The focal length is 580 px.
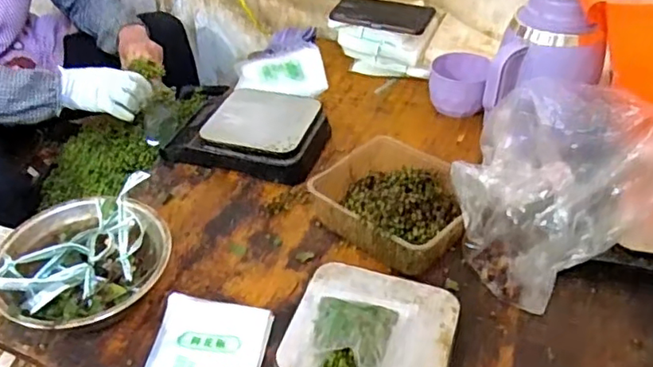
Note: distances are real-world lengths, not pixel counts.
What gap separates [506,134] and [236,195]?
0.350 m

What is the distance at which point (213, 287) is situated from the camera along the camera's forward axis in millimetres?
655

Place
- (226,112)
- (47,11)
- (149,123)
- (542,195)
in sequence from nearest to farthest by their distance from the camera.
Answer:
(542,195), (226,112), (149,123), (47,11)

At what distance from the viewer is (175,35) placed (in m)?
1.122

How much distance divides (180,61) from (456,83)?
55.7cm

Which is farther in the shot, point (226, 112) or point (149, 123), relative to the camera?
point (149, 123)

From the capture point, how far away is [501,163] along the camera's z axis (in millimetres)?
622

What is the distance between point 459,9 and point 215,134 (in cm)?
49.0

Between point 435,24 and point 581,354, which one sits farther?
point 435,24

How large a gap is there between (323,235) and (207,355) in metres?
0.205

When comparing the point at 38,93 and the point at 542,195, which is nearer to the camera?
the point at 542,195

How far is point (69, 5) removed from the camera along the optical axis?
1079 mm

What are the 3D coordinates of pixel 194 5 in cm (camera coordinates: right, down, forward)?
(-27.7, -37.3, 119.6)

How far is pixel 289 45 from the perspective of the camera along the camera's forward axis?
1070 mm

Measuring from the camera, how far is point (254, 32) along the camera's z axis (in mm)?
1189

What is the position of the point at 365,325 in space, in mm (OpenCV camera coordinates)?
(31, 118, 493)

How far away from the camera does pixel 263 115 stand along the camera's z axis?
83.7cm

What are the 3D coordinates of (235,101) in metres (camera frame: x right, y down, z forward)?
(-0.139, -0.124, 0.868)

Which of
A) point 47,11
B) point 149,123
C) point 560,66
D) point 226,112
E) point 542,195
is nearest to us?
point 542,195

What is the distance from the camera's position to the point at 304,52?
41.36 inches

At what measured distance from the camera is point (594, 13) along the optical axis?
0.705 m

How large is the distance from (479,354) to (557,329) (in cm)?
9.0

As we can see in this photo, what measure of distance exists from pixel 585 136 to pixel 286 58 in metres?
0.621
